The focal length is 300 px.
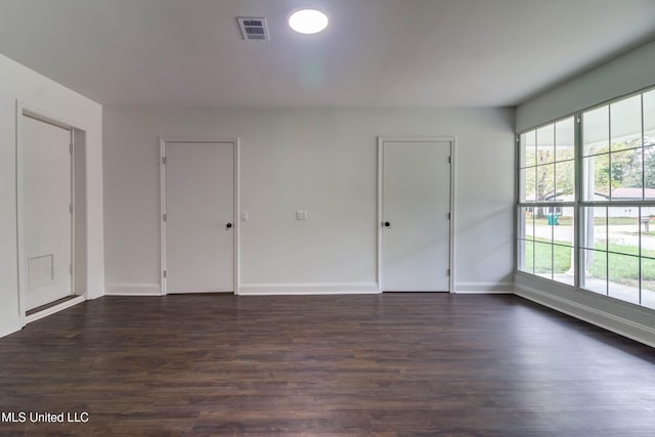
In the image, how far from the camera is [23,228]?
9.44 feet

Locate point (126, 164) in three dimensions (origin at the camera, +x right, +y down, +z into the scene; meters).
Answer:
(-2.64, -0.71, 3.95)

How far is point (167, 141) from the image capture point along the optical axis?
395 cm

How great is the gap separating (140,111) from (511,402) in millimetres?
4828

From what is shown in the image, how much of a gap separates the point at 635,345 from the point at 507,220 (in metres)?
1.91

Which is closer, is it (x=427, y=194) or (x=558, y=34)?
(x=558, y=34)

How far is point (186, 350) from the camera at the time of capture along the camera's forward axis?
2398 millimetres

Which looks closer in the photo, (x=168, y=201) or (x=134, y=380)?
(x=134, y=380)

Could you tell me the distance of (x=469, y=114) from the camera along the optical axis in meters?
4.05

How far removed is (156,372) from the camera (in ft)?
6.82

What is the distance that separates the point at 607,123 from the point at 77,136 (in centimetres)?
581

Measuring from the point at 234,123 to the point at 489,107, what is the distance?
3424 mm

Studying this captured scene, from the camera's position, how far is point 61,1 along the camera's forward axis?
1916 millimetres

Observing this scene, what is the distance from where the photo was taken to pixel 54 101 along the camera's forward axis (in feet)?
10.6

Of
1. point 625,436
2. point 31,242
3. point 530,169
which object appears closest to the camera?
point 625,436

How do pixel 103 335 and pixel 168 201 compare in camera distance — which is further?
pixel 168 201

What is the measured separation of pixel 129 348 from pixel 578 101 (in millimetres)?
4830

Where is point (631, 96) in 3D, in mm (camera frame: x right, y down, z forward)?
(2697, -1079, 2662)

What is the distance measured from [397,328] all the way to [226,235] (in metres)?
2.43

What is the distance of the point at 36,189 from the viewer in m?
3.25

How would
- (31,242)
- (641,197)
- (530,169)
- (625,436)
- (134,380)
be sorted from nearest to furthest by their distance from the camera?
(625,436) < (134,380) < (641,197) < (31,242) < (530,169)

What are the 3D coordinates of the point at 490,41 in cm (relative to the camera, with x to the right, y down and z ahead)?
(130, -141, 240)

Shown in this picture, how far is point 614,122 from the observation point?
284 centimetres
